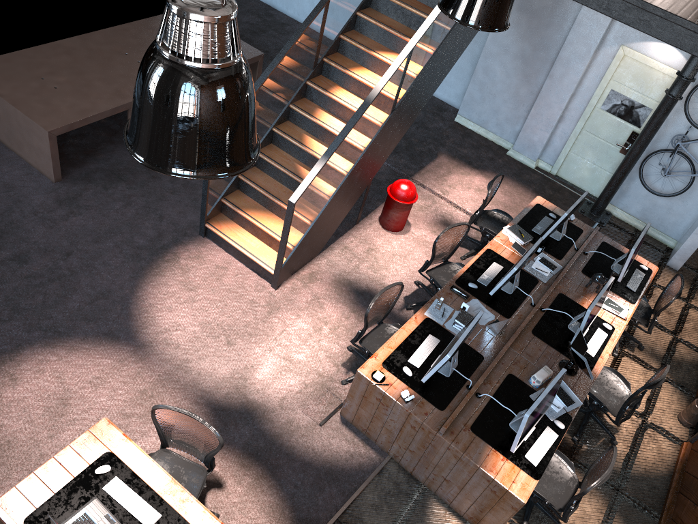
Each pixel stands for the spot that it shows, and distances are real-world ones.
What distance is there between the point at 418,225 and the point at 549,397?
3609 mm

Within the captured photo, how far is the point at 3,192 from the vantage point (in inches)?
273

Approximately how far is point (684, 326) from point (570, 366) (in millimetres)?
3102

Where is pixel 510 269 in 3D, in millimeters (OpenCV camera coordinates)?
(1825, 81, 6842)

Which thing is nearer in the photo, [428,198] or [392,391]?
[392,391]

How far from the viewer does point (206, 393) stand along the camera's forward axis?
5.70 m

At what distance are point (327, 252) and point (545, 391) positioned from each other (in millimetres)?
3339

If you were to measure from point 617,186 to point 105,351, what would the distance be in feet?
24.2

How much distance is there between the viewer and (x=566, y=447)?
20.4ft

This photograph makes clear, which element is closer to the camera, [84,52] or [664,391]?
[664,391]

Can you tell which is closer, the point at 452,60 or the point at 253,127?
the point at 253,127

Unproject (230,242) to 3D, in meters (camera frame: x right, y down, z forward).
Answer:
(-1.35, -0.22, 6.90)

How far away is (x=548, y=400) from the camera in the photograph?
204 inches

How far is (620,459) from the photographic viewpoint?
20.5 ft

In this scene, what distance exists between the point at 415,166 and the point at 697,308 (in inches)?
175

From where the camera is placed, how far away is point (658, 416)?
6786mm

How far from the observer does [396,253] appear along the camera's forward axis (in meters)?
7.73

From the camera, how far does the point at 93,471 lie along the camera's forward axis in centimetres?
423

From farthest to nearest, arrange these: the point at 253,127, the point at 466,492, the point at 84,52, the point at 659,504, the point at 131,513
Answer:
the point at 84,52 → the point at 659,504 → the point at 466,492 → the point at 131,513 → the point at 253,127

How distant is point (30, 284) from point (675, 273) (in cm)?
843

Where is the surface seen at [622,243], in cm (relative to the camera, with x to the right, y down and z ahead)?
(410, -28, 906)

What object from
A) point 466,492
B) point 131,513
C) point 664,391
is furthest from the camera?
point 664,391

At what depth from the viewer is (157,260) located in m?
6.73
